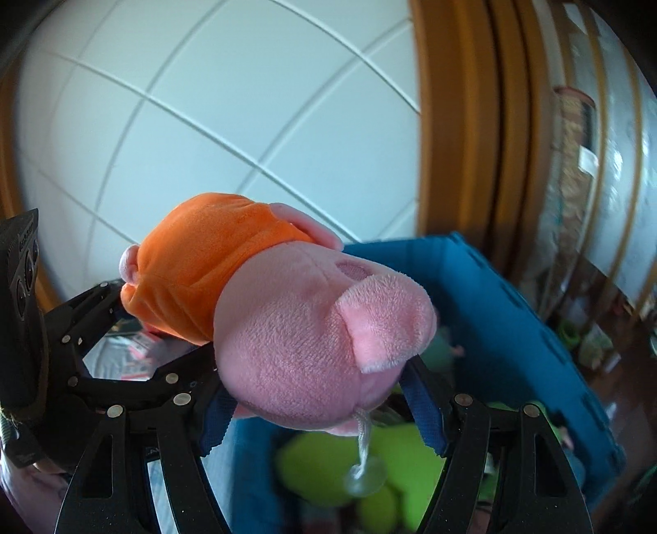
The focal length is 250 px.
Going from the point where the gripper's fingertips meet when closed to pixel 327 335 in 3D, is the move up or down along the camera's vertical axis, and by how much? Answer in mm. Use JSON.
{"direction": "up", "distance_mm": 20}

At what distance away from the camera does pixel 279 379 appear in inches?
2.74

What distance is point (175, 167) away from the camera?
439 mm

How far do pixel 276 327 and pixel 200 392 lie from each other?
35mm

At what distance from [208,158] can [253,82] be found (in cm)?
18.6

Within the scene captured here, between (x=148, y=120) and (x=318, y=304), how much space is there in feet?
1.901

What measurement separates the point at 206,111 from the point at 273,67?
0.162m

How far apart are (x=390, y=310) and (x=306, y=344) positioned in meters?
0.027

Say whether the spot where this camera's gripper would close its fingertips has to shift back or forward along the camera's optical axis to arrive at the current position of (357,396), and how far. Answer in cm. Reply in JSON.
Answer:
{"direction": "back", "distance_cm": 5.5}

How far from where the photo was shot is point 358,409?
75mm

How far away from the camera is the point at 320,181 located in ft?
1.742

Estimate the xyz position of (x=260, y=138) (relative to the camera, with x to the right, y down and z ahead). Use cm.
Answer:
(-12.9, -29.2, 45.0)

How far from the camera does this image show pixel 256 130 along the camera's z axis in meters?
0.439

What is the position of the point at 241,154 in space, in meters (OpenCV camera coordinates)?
(-0.171, -0.262, 0.461)

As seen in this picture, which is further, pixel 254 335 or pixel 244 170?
pixel 244 170

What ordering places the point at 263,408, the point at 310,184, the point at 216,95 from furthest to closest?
1. the point at 310,184
2. the point at 216,95
3. the point at 263,408

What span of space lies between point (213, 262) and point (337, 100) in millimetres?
508

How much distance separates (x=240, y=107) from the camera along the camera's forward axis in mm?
402

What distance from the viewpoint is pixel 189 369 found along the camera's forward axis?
8.3 centimetres

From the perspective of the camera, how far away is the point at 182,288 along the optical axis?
0.088 meters

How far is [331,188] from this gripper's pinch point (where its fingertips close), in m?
0.482

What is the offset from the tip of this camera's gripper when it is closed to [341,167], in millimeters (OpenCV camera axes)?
(38, -286, 391)

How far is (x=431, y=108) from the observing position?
37.4 cm

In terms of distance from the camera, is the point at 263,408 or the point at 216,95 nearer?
the point at 263,408

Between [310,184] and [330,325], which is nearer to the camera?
[330,325]

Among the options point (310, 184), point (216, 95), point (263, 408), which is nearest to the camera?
point (263, 408)

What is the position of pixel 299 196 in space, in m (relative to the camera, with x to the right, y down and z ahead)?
(-0.053, -0.187, 0.541)
